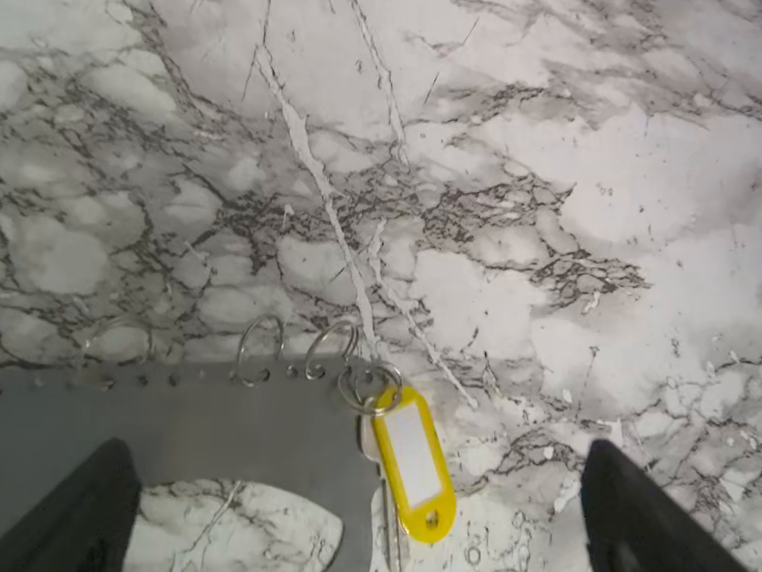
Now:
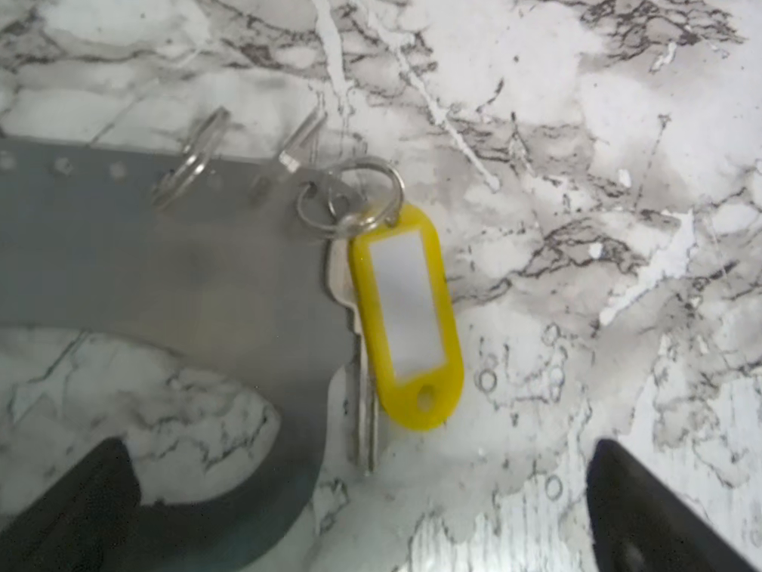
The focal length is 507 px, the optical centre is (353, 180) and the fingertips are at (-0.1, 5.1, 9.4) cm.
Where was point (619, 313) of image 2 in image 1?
[569, 502]
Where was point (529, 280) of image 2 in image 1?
[501, 477]
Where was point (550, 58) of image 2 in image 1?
[509, 310]
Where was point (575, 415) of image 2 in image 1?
out of view
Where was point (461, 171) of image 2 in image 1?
[451, 396]
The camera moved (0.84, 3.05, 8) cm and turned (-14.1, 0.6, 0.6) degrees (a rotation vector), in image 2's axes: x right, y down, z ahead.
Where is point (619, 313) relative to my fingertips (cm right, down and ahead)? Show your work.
In image 1: (569, 502)
Lens distortion: small
Without the rotation = (569, 502) rotated by (14.1, -0.6, -0.6) degrees = (542, 345)
Disparity in x = 542 - 619 = -77 px
Pixels from centre = 542 - 353 = 189 px
Depth = (focal length × move right - pixels from centre × move ahead) / disparity = (507 × 0.84 - 189 × 8) / (-77) = (425.88 - 1512) / (-77) = -1086.12 / (-77) = 14.1 cm
Right of the camera ≈ 7.4 cm
Down from the camera ≈ 3.4 cm
Offset = (right, down, depth) - fingertips = (7.4, 3.4, 14.1) - (-0.1, 5.1, 9.4) = (7.5, -1.7, 4.7) cm
Between the fingers? no
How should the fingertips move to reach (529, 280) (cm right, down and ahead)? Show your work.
In image 1: (501, 477)
Lens distortion: small
Without the rotation = (501, 477) rotated by (14.1, -0.6, -0.6) degrees = (483, 326)
Disparity in x = 483 - 529 = -46 px
Pixels from centre = 483 - 353 = 130 px
Depth = (focal length × move right - pixels from centre × move ahead) / disparity = (507 × 0.84 - 130 × 8) / (-46) = (425.88 - 1040) / (-46) = -614.12 / (-46) = 13.4 cm
Right of the camera ≈ 4.6 cm
Down from the camera ≈ 2.4 cm
Offset = (right, down, depth) - fingertips = (4.6, 2.4, 13.4) - (-0.1, 5.1, 9.4) = (4.7, -2.7, 4.0) cm
Between the fingers? no
